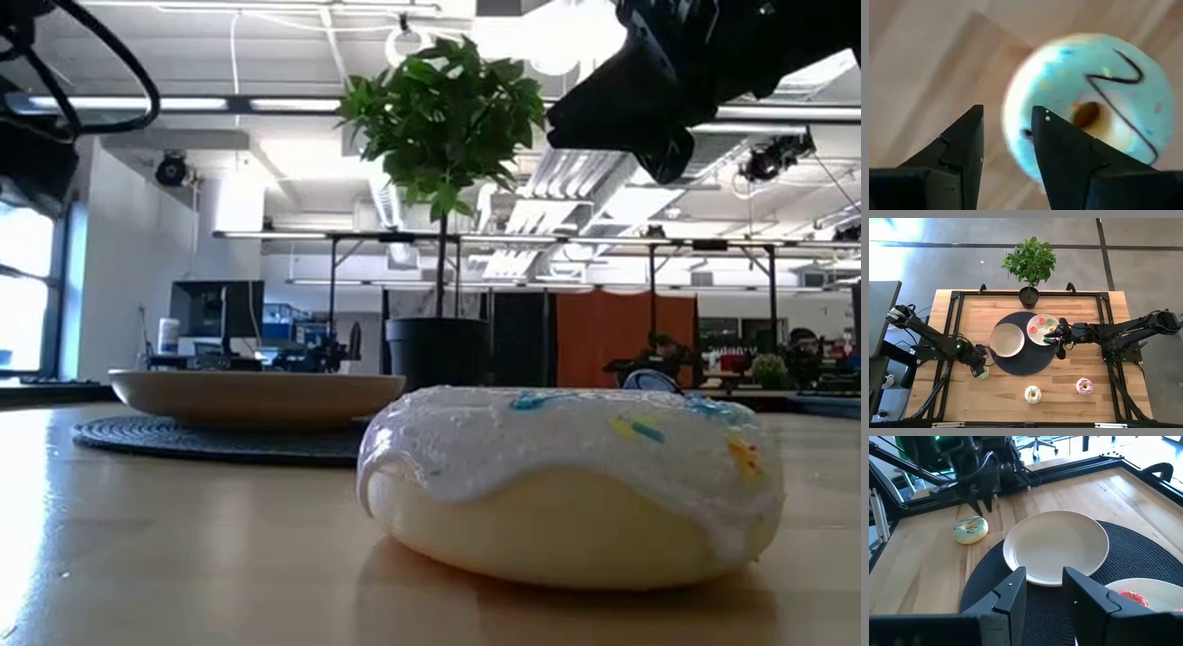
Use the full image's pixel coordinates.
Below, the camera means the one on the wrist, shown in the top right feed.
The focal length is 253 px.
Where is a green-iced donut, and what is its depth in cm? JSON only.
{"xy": [1089, 115], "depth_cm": 12.4}
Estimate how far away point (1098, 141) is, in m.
0.074
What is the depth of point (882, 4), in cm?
12.5
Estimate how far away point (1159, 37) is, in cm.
14.1
